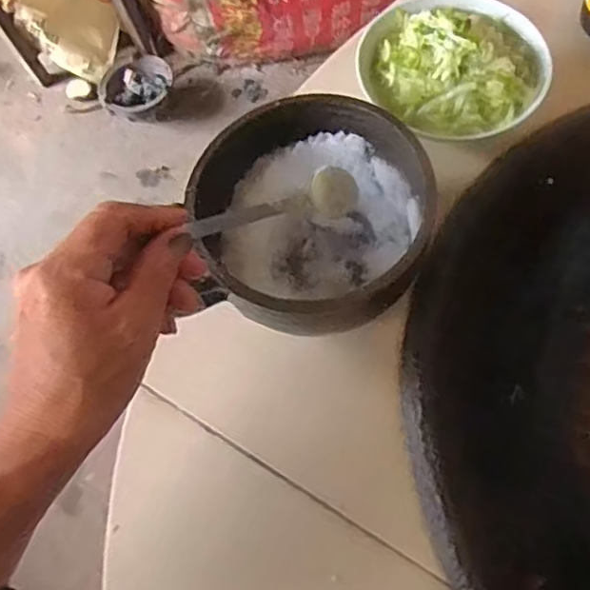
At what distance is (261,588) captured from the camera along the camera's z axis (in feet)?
1.450

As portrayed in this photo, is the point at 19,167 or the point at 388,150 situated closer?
the point at 388,150

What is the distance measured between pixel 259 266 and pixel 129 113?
115.9cm

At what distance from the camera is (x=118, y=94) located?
4.865 ft

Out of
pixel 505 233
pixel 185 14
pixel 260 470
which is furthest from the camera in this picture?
pixel 185 14

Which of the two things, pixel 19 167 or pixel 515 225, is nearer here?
pixel 515 225

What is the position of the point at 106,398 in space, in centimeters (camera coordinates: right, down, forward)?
(-8.4, 4.5, 32.1)

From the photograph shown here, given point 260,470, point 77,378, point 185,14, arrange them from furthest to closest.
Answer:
1. point 185,14
2. point 260,470
3. point 77,378

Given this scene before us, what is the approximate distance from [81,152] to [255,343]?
3.922 feet

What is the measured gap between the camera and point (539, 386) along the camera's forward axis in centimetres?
52.5

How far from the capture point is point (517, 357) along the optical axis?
523mm

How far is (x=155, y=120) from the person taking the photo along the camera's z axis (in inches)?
60.44

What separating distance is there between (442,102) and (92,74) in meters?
1.297

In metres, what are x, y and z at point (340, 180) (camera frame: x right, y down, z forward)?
(0.031, -0.079, 0.448)

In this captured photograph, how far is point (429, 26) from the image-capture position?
0.489 metres

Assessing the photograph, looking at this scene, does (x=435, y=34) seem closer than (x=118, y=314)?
No

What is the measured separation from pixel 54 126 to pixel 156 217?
54.25 inches

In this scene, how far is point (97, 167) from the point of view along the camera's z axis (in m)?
1.500

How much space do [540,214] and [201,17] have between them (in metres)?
1.083

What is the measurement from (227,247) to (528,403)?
0.870 feet

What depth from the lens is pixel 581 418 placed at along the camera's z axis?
52.8cm

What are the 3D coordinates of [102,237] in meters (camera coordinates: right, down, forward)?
(-0.089, -0.028, 0.318)

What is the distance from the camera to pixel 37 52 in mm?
1541
